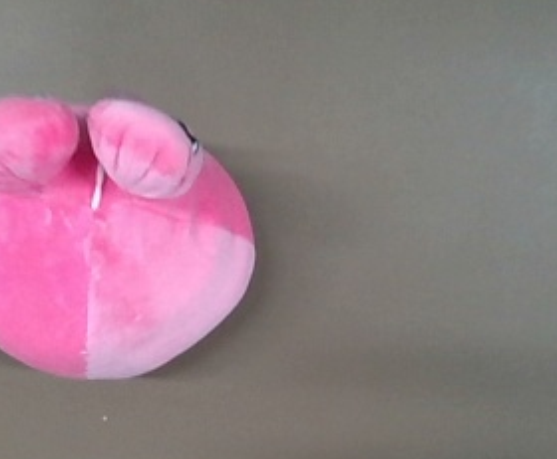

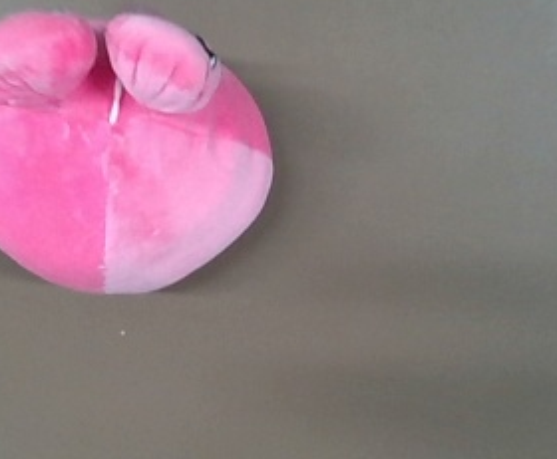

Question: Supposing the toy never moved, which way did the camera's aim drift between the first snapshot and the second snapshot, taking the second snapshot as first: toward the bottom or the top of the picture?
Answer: the top

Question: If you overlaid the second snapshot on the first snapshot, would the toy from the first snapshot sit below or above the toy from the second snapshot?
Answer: below

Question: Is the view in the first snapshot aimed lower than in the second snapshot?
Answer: no

